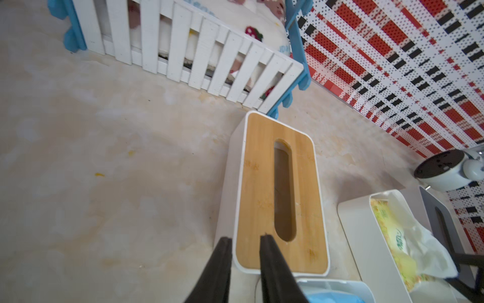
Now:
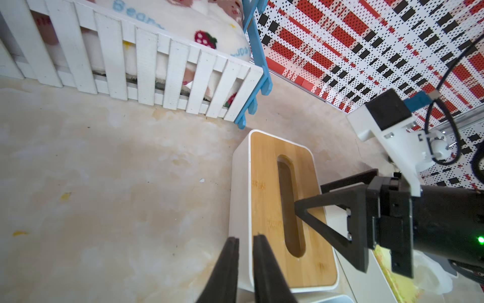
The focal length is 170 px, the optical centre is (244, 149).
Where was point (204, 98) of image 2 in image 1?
[244, 88]
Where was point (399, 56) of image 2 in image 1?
[438, 69]
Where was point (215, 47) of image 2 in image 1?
[261, 42]
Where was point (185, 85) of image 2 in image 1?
[231, 74]
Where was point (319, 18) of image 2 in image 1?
[357, 25]
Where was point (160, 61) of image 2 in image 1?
[214, 50]
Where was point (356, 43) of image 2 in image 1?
[392, 53]
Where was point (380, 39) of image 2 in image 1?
[418, 50]
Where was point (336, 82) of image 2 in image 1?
[366, 90]
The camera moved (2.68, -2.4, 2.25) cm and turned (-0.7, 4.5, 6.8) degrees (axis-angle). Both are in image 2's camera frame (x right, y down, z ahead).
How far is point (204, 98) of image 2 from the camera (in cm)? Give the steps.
Same point in image 1: (244, 88)
Lens distortion: small
Without the rotation = (244, 88) rotated by (0.7, -4.5, -6.8) degrees = (223, 87)
Parallax in x = 223 − 204 = 19 px
Pixels from centre = 223 − 244 = -21 px
Depth = (focal length × move right − pixels from centre × move ahead) ÷ parallax = (170 × 2.68 − (-21) × 2.25) ÷ 19 = (455.6 − (-47.25)) ÷ 19 = 502.85 ÷ 19 = 26.5 cm
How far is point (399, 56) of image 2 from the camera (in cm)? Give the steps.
Same point in image 1: (438, 69)
Lens distortion: small, but non-square pixels can throw off triangulation
Depth ≈ 46.9 cm
